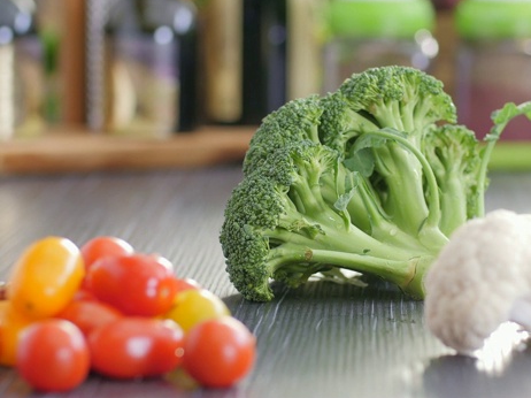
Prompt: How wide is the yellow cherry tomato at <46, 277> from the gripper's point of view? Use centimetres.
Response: 2.4 cm

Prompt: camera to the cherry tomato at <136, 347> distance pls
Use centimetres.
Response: 66.6 cm

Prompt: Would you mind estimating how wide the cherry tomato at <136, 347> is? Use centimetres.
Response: 2.1 cm

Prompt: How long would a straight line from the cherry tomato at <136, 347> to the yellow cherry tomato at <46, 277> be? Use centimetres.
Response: 4.6 cm

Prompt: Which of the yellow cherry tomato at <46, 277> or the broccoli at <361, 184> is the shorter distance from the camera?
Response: the yellow cherry tomato

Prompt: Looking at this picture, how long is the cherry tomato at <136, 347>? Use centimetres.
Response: 3.3 cm

